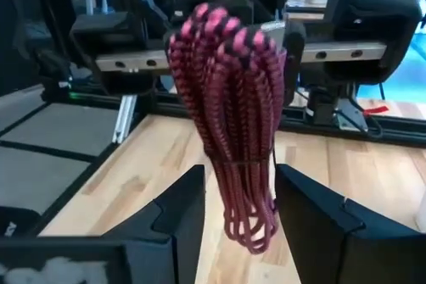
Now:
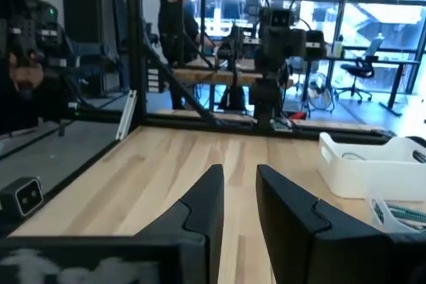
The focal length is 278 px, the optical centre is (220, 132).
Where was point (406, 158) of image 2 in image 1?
out of view
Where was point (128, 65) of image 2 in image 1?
hidden
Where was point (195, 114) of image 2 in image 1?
hidden
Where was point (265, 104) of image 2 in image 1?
[326, 92]
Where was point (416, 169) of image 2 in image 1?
out of view
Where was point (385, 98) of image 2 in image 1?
out of view
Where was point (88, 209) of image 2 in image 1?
out of view
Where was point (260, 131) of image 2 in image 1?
[315, 129]
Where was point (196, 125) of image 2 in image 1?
hidden
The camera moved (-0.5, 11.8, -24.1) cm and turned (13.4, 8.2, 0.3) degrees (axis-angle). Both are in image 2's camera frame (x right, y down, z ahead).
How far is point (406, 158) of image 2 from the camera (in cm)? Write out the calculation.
In image 1: out of view, so can't triangulate
Depth ≈ 57.8 cm
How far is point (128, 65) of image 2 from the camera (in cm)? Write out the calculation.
In image 1: hidden, so can't triangulate
Depth ≈ 76.2 cm
